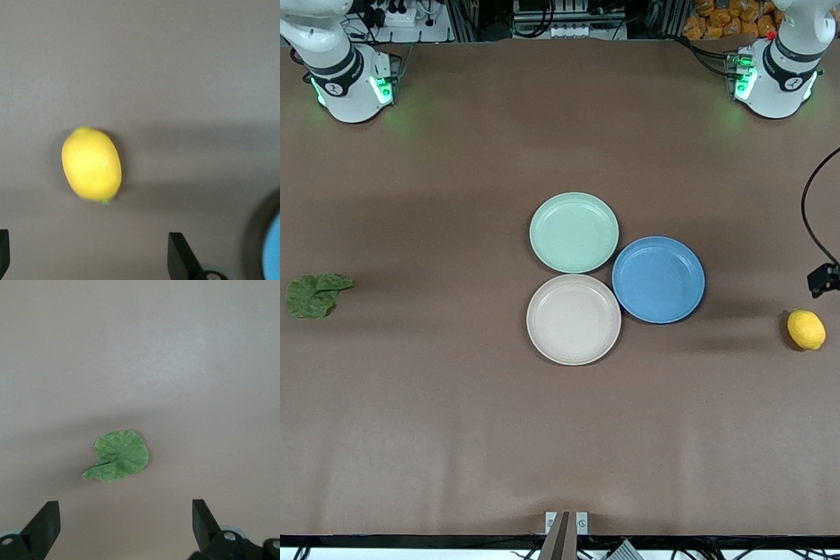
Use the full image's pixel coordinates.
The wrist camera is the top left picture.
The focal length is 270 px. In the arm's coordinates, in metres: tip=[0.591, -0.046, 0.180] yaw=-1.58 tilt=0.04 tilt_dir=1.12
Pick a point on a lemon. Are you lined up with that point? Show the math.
Lemon: at (91, 164)
Where the gripper would land: (100, 193)
Offset right in the picture: about -0.009 m
Offset up in the picture: about 0.031 m
Picture right, in the arm's axes = (cos(yaw), sin(yaw)) = (cos(-1.58), sin(-1.58)) = (-0.009, -1.000)
Picture up, in the arm's axes = (-sin(yaw), cos(yaw)) = (1.000, -0.009)
Move = offset right * picture right + offset up * picture up = -0.009 * (-0.009, -1.000) + 0.031 * (1.000, -0.009) = (0.031, 0.009) m
Target = tip + move = (0.591, -0.046) + (0.031, 0.009) = (0.622, -0.037) m
Length of the move = sqrt(0.031^2 + 0.009^2) = 0.032 m
Lined up (within 0.02 m)? 0.032 >= 0.02, so no
